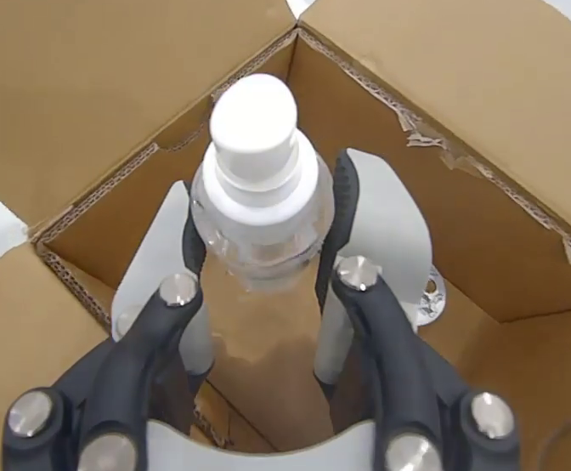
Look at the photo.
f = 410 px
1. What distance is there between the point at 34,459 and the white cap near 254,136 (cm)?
approximately 6.3 centimetres
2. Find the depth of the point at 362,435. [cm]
approximately 6.9 centimetres
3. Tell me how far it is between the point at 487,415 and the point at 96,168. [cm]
approximately 22.4 centimetres
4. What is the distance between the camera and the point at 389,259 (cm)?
approximately 9.7 centimetres
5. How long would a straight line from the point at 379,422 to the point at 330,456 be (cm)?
approximately 1.0 centimetres
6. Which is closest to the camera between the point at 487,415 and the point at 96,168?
the point at 487,415
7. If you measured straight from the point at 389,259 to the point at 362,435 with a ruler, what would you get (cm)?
approximately 3.9 centimetres
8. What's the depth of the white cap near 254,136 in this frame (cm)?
approximately 7.3 centimetres
